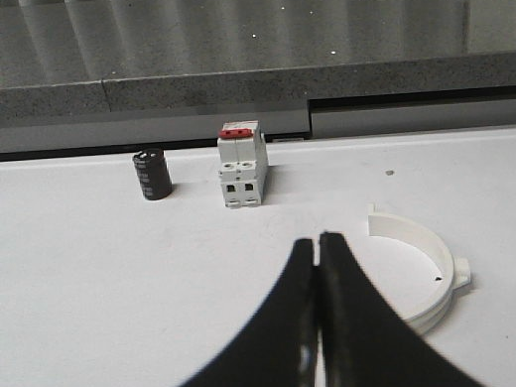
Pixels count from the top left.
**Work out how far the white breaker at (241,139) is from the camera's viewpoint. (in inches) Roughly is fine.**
roughly 18 inches

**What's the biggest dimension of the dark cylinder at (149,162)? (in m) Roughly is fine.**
roughly 0.05 meters

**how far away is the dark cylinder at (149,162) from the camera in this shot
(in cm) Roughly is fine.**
roughly 48 centimeters

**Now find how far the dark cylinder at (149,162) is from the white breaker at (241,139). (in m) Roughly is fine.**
roughly 0.10 meters

